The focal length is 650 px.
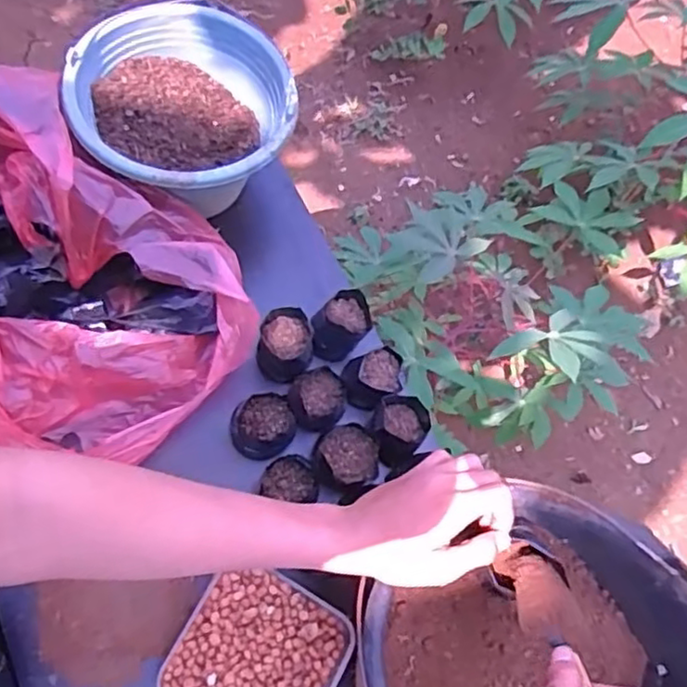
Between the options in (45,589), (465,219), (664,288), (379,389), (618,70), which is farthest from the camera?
(664,288)

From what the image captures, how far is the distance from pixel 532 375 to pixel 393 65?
1.130 metres

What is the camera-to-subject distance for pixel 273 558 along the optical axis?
435 mm

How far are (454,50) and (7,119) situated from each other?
1.745m

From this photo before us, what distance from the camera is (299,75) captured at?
1995mm

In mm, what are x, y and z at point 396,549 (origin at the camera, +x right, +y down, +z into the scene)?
(35, 145, 472)

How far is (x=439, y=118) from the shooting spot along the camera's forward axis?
200.0 cm

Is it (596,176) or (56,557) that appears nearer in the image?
(56,557)

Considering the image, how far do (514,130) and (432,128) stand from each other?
0.310 m

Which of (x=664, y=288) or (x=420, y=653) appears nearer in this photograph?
(x=420, y=653)

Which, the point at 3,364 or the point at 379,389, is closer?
the point at 3,364

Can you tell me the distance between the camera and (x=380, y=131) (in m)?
1.888

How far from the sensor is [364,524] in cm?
47.8

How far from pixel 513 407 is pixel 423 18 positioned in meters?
1.416

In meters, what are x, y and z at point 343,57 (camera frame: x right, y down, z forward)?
(-0.009, -0.897, 2.012)

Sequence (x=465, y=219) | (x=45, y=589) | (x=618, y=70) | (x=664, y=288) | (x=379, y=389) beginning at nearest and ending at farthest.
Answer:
(x=45, y=589), (x=379, y=389), (x=465, y=219), (x=618, y=70), (x=664, y=288)

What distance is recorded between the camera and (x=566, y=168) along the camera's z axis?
57.63 inches

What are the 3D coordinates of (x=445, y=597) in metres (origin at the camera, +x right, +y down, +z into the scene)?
(0.080, 0.206, 0.545)

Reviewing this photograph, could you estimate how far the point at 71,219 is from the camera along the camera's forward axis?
2.146 ft

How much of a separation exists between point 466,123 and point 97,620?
5.812 ft

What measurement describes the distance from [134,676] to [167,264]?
406 millimetres

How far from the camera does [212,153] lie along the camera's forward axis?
806 millimetres

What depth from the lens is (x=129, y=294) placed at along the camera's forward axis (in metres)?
0.774
